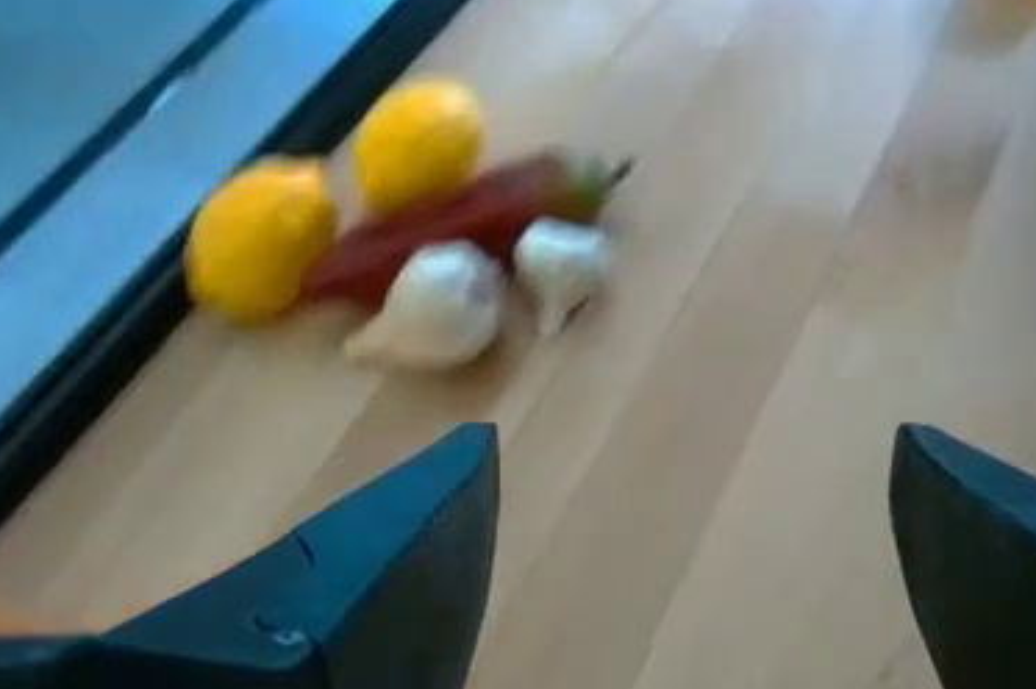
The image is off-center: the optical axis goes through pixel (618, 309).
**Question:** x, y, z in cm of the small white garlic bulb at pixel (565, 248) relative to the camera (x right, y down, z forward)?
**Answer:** [-2.1, -2.3, 35.0]

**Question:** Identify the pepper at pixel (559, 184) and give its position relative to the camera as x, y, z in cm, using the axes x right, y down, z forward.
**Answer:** [-2.4, -5.0, 36.6]

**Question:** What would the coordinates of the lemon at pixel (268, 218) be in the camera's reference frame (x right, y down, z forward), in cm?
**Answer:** [-14.0, -3.6, 35.8]

